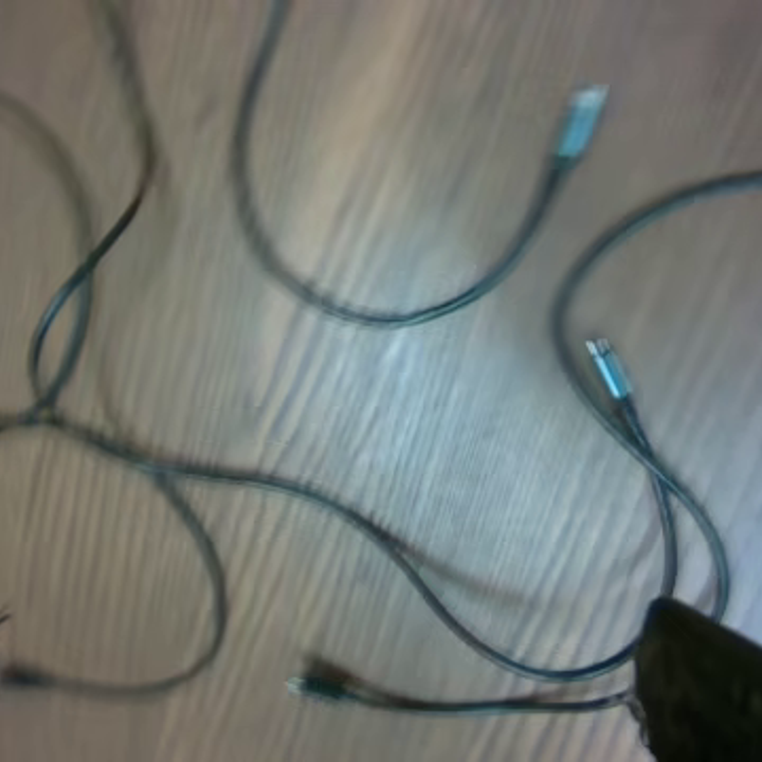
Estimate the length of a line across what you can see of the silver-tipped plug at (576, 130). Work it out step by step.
Actual size: about 3.0 cm
Edges: (567, 156), (594, 85)
Size in the image = sqrt((594 - 567)^2 + (156 - 85)^2) = 76 px
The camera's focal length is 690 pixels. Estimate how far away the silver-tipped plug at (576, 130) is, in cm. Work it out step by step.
Distance = focal length * actual size / size in the image = 690 * 3.0 / 76 = 27.2 cm
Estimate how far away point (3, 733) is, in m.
0.453
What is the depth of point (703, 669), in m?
0.080
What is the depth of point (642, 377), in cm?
29.7
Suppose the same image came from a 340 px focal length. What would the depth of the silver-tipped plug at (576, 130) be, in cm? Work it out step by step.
Distance = focal length * actual size / size in the image = 340 * 3.0 / 76 = 13.4 cm
